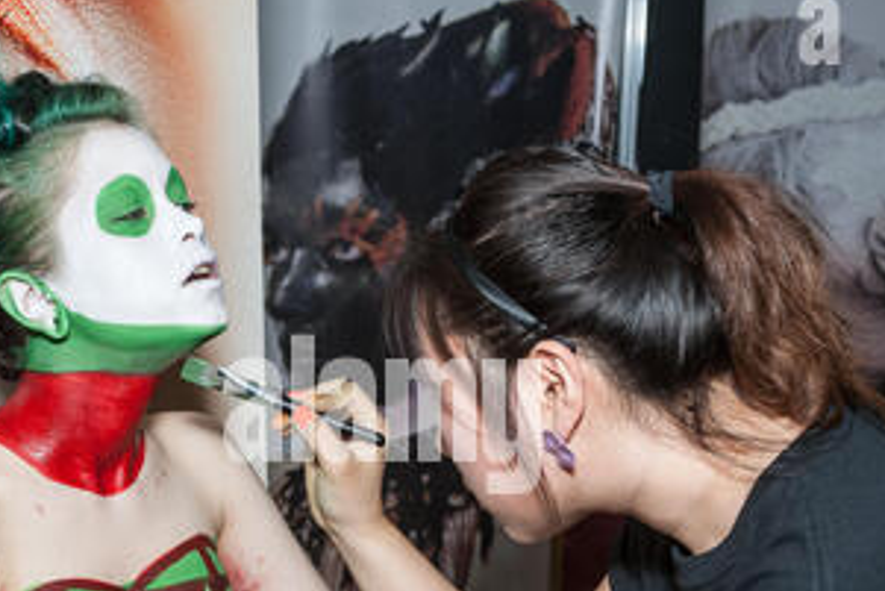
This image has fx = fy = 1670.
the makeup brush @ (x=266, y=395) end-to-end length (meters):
0.17
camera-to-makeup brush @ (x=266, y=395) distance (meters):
1.32
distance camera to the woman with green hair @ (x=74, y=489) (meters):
1.31
